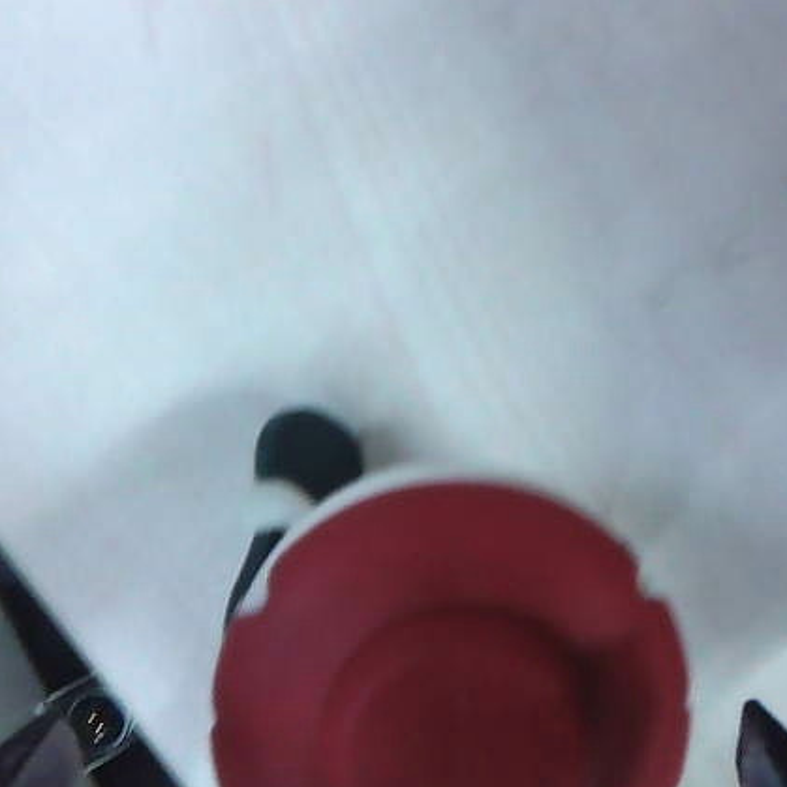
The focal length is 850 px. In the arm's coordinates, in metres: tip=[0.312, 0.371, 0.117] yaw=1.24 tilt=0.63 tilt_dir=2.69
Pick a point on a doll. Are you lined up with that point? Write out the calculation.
Doll: pixel (307, 451)
Spot straight below the gripper: (411, 693)
Offset right in the picture: about -0.022 m
Offset up in the picture: about 0.030 m
Picture right, in the arm's axes = (cos(yaw), sin(yaw)) = (cos(1.24), sin(1.24)) = (0.325, 0.946)
Picture up, in the arm's axes = (-sin(yaw), cos(yaw)) = (-0.946, 0.325)
Move = offset right * picture right + offset up * picture up = -0.022 * (0.325, 0.946) + 0.030 * (-0.946, 0.325) = (-0.036, -0.011) m
New position = tip + move = (0.312, 0.371) + (-0.036, -0.011) = (0.276, 0.360) m
Length of the move = sqrt((-0.036)^2 + (-0.011)^2) = 0.038 m
Lined up (within 0.02 m)? 0.038 >= 0.02, so no
